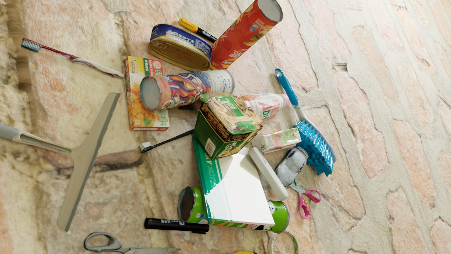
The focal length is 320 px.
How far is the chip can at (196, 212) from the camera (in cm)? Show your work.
Opposite edges: (178, 203), (289, 218)
Real size across the line of sight ≈ 23.5 cm
Apparent size = √((289 − 178)² + (218 − 203)²) = 112 px
Depth = focal length × real size ÷ apparent size = 320 × 23.5 ÷ 112 = 67.1 cm
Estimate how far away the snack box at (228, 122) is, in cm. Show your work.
Opposite edges: (194, 127), (262, 127)
Real size across the line of sight ≈ 14.4 cm
Apparent size = 262 − 194 = 68 px
Depth = focal length × real size ÷ apparent size = 320 × 14.4 ÷ 68 = 67.8 cm
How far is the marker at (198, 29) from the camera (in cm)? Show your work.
Opposite edges: (179, 19), (215, 41)
Real size across the line of sight ≈ 10.7 cm
Apparent size = √((215 − 179)² + (41 − 19)²) = 42 px
Depth = focal length × real size ÷ apparent size = 320 × 10.7 ÷ 42 = 81.5 cm
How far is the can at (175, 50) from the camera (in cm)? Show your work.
Opposite edges: (150, 36), (210, 60)
Real size across the line of sight ≈ 14.7 cm
Apparent size = √((210 − 150)² + (60 − 36)²) = 65 px
Depth = focal length × real size ÷ apparent size = 320 × 14.7 ÷ 65 = 72.4 cm
